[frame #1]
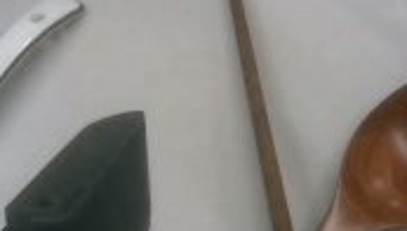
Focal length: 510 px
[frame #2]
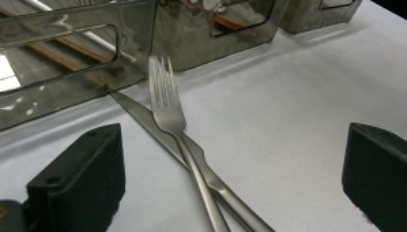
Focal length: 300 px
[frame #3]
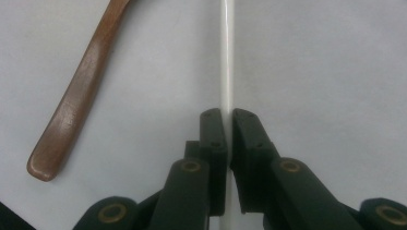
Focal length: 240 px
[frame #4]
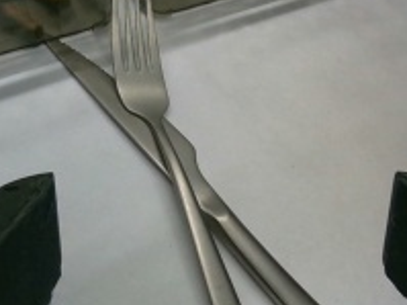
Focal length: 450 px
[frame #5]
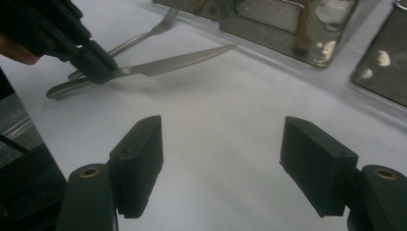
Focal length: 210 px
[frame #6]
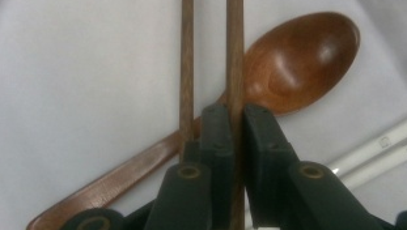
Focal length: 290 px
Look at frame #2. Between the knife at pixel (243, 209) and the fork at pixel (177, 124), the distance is eighty millimetres.
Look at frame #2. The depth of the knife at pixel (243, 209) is one hundred eighty-six millimetres.
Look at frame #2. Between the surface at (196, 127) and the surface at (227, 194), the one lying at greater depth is the surface at (196, 127).
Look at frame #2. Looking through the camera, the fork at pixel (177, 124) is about two hundred twenty-six millimetres away.
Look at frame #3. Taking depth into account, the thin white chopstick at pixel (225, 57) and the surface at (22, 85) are one hundred eleven millimetres apart.
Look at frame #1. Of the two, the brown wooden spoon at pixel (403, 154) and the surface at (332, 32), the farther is the surface at (332, 32).
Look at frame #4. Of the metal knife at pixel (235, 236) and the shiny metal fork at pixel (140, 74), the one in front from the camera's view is the metal knife.
